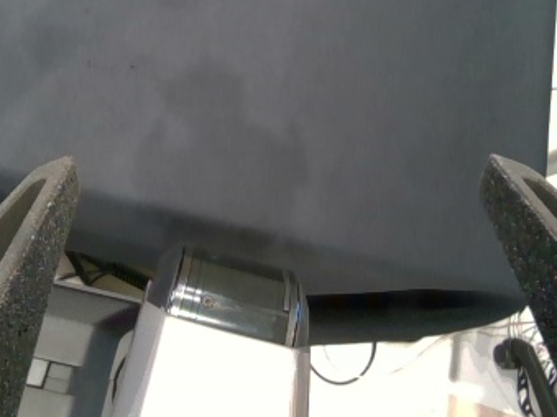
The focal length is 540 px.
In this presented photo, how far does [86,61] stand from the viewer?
15.61 inches

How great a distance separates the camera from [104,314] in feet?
1.274

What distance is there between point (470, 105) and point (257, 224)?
8.59 inches

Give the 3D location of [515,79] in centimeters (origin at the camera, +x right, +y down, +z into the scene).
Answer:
(20.9, -11.5, 49.2)

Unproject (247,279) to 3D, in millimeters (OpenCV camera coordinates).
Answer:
(-16, 35, 265)

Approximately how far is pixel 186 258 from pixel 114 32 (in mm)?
231

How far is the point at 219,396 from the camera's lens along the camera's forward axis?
0.239 m

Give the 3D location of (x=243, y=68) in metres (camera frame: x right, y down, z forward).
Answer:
(-0.029, -0.114, 0.429)

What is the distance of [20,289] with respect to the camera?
0.289 feet

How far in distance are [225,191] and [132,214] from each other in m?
0.073

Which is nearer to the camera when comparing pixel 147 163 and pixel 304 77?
pixel 147 163

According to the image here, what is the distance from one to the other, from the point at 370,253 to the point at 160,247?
0.169 meters

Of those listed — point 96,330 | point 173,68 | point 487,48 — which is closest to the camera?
point 96,330

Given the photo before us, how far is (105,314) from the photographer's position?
389 millimetres

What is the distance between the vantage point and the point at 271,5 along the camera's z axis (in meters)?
0.445

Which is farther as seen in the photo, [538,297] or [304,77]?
[304,77]

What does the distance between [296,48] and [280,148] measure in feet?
0.292

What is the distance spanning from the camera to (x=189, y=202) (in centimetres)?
39.9

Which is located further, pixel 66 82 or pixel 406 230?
pixel 406 230

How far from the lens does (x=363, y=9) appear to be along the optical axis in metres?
0.467

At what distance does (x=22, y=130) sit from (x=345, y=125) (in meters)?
0.252

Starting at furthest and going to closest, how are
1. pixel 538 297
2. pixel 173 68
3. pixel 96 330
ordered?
pixel 173 68 → pixel 96 330 → pixel 538 297

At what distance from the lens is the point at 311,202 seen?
0.424 metres
